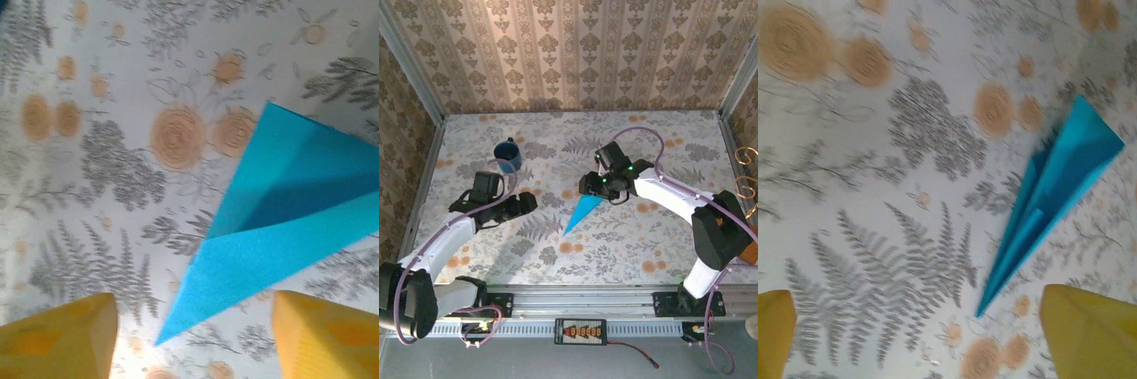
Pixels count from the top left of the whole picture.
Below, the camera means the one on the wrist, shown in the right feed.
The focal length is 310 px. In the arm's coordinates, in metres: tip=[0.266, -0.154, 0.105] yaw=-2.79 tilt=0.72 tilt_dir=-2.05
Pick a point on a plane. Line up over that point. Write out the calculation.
Plane: pixel (1056, 198)
Spot straight below the gripper: (827, 254)
Gap right in the image ≈ 0.180 m
Gap up in the image ≈ 0.028 m
Image right, in the arm's axes = (cos(yaw), sin(yaw)) = (cos(-2.79), sin(-2.79)) = (-0.939, -0.344)
Image up, in the arm's axes = (-sin(yaw), cos(yaw)) = (0.344, -0.939)
Move = gap right × image right + gap up × image up = 0.180 × (-0.939, -0.344) + 0.028 × (0.344, -0.939) = (-0.159, -0.088) m
Goal = tip + move = (0.266, -0.154) + (-0.159, -0.088) = (0.107, -0.242) m
Length of the move = √((-0.159)² + (-0.088)²) = 0.182 m
Lined up to begin with (within 0.02 m)? 0.182 ≥ 0.02, so no
